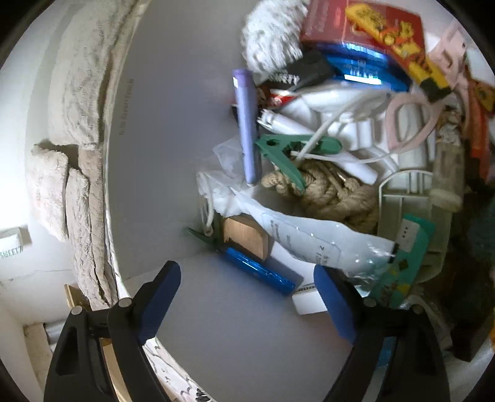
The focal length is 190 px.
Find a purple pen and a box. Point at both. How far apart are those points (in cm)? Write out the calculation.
Purple pen: pixel (245, 123), depth ~ 9.8 cm
Box: pixel (173, 154), depth ~ 11.3 cm
Difference in the image plane ~ 4.8 cm
Depth difference = 11.3 - 9.8 = 1.5 cm
Straight-line distance = sqrt(difference in the image plane**2 + depth difference**2) = sqrt(4.8**2 + 1.5**2) = 5.0 cm
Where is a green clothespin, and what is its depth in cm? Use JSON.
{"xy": [287, 154], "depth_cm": 9.6}
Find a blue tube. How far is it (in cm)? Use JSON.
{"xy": [258, 271], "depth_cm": 15.3}
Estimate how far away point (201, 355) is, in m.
0.09
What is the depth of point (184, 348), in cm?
8.7
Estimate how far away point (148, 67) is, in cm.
7.1
